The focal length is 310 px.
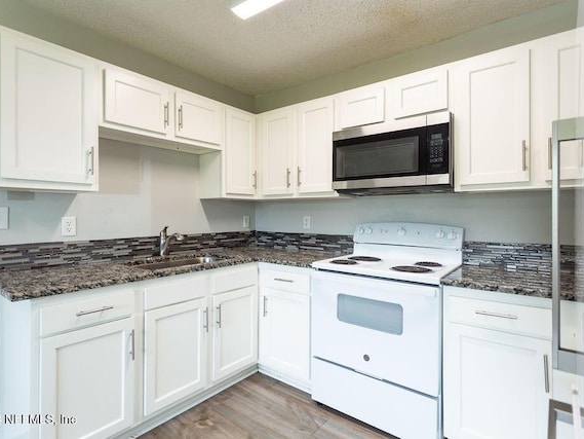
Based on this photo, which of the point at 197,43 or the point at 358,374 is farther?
the point at 197,43

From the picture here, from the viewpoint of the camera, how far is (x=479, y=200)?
212 cm

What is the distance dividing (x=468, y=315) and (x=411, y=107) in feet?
4.29

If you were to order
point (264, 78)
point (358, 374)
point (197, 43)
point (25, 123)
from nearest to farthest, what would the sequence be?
point (25, 123) < point (358, 374) < point (197, 43) < point (264, 78)

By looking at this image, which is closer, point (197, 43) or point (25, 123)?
point (25, 123)

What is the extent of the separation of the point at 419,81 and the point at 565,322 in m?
1.53

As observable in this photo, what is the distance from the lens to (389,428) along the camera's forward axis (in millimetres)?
1771

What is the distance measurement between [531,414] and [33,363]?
2.24 meters

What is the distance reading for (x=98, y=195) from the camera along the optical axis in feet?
7.08

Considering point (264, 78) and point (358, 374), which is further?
point (264, 78)

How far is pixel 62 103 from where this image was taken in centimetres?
170

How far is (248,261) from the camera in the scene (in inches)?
93.4

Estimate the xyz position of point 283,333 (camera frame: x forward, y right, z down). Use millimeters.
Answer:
(2316, -62, 845)

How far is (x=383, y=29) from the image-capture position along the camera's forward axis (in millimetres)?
2150

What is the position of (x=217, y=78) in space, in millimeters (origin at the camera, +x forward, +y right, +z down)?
(2926, -704, -1318)

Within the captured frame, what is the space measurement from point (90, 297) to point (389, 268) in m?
1.63

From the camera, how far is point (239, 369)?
7.57 feet

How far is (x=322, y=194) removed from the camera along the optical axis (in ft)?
8.16

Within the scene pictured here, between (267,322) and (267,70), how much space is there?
7.03 ft

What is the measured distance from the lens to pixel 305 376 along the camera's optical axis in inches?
85.9

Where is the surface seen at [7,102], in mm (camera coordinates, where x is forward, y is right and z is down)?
(1524, -1394, -573)

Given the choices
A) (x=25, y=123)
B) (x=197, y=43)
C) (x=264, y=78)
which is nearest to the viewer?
(x=25, y=123)

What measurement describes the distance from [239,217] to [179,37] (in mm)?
1643
